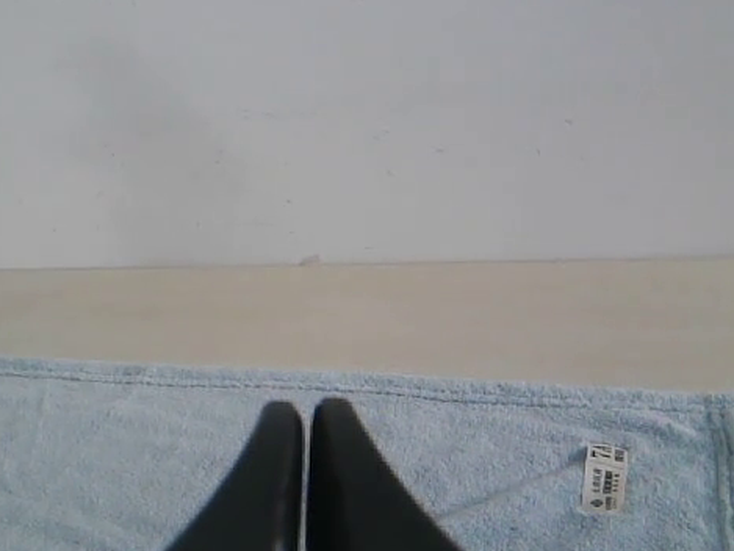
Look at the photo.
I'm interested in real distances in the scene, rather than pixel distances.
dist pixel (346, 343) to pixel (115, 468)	195 mm
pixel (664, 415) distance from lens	477 mm
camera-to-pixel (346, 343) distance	596 mm
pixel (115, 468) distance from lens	485 mm
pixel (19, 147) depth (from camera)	731 mm
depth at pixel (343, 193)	688 mm
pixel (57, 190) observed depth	750 mm
